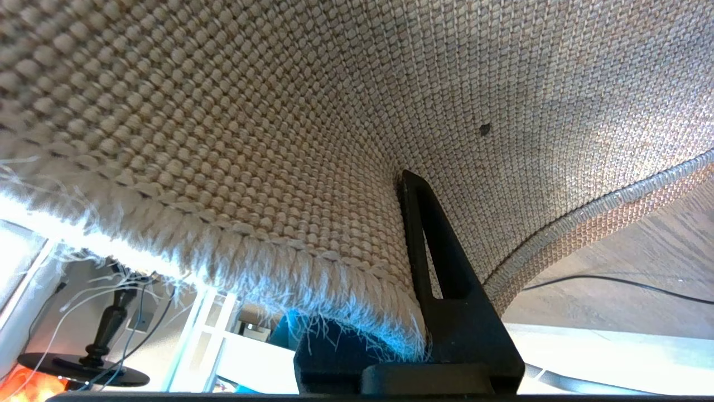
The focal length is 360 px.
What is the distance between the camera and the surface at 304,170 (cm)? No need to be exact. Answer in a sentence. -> From the viewpoint of this photo, the surface at 304,170 is 9 cm away.
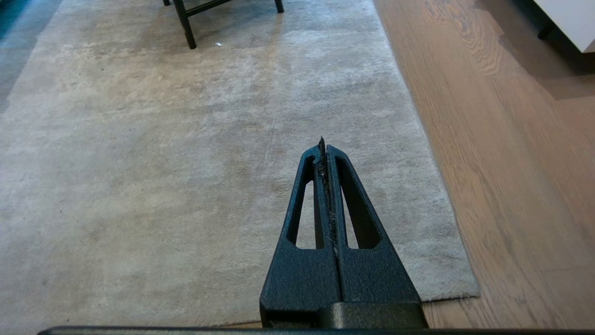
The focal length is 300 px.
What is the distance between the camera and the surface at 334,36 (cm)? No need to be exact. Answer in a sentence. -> From the viewpoint of this photo, the surface at 334,36 is 113 cm away.
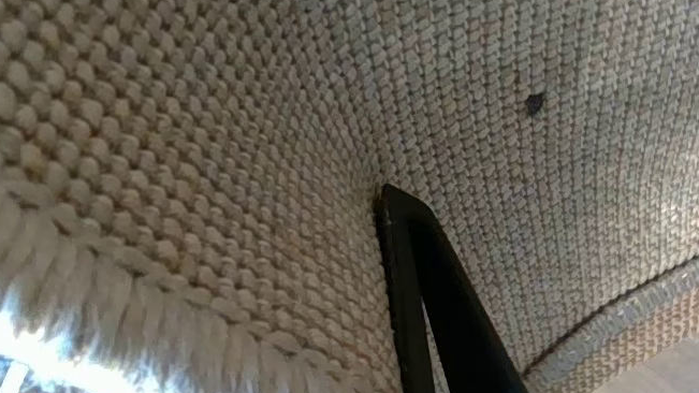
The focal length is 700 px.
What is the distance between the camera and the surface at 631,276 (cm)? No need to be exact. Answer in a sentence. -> From the viewpoint of this photo, the surface at 631,276 is 16 cm away.
